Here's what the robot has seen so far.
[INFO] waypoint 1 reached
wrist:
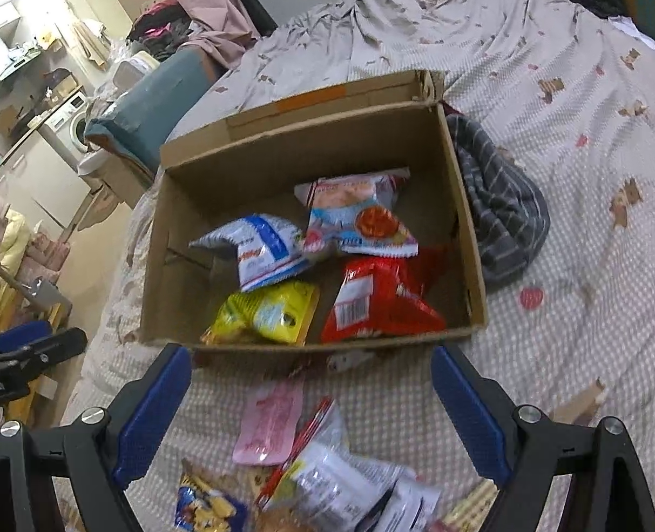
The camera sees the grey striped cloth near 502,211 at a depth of 27.5cm.
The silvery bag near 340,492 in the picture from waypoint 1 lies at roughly 17.2cm from the camera.
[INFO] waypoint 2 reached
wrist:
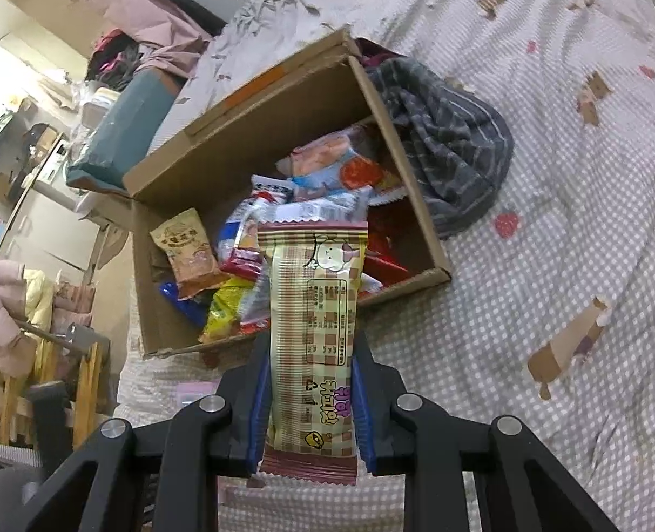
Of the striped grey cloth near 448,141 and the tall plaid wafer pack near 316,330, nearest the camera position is the tall plaid wafer pack.
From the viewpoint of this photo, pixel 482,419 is 19.4cm away.
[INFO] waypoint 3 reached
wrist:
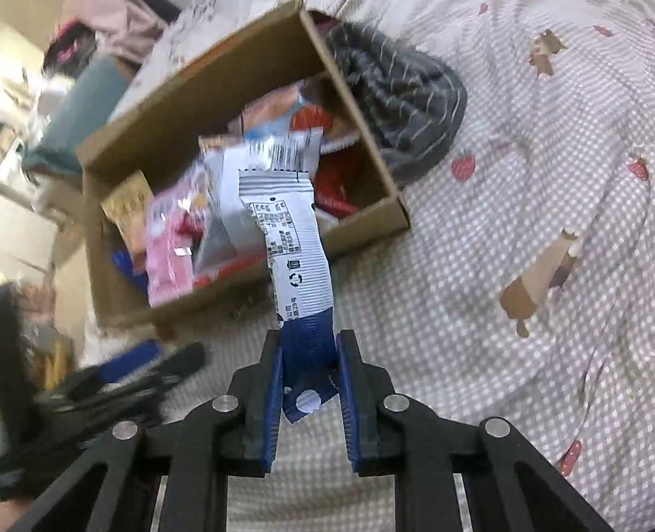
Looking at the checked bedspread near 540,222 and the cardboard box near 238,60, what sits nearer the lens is the checked bedspread.
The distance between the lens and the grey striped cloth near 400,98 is 27.6cm.
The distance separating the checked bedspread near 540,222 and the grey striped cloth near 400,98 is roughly 16.8cm.
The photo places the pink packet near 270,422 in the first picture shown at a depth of 25.0cm.
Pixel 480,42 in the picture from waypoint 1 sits 52.8cm from the camera.
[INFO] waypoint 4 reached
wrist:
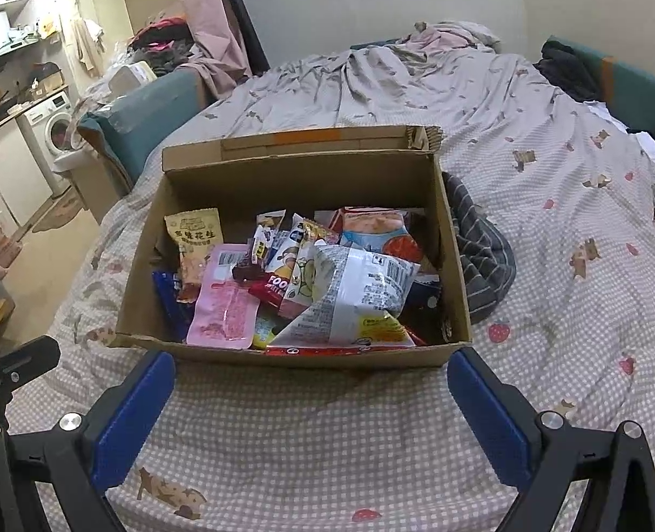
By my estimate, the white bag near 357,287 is 21.5cm from the camera.
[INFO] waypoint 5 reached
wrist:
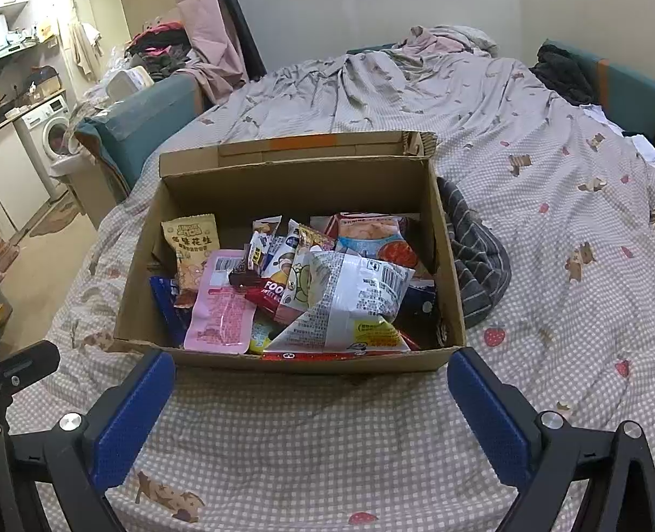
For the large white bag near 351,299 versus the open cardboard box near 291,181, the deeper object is the open cardboard box.
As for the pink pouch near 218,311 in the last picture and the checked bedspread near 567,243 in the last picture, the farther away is the checked bedspread.
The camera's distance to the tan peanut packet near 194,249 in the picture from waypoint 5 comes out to 31.5cm.
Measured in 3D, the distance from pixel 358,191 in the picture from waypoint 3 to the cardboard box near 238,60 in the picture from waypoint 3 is 16.7cm.
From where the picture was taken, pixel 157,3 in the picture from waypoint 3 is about 84.7cm away.
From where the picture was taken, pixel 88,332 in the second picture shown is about 143.2cm away.
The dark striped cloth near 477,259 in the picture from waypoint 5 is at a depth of 32.6cm.
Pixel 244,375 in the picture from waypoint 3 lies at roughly 9.2cm from the camera.
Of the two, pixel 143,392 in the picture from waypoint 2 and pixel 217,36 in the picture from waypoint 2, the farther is pixel 217,36 in the picture from waypoint 2.
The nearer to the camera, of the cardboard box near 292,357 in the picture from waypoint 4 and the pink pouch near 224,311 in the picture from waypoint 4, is the cardboard box.
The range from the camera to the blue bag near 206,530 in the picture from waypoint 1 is 19.3cm.
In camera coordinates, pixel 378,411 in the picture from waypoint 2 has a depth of 7.7cm.
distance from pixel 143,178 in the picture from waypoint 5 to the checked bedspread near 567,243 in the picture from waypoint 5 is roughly 73.2cm
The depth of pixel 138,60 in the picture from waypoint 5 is 72.1cm.
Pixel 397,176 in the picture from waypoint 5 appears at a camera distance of 31.6cm.
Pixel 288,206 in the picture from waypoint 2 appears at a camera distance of 21.2cm.
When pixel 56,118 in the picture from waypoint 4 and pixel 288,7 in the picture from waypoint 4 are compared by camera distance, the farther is pixel 56,118 in the picture from waypoint 4.
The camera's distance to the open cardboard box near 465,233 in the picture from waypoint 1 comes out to 22.2cm.
